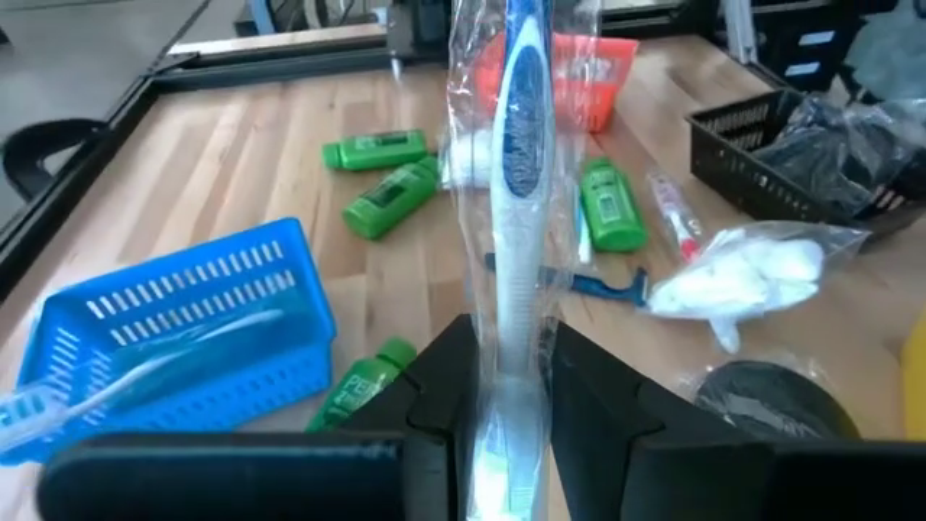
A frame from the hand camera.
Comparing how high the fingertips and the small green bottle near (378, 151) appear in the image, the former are lower.
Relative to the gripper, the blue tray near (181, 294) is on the left.
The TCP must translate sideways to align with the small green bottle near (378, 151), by 9.2 centimeters left.
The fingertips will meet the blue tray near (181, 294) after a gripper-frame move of 19.7 centimeters left, 6.7 centimeters down and 18.2 centimeters forward.
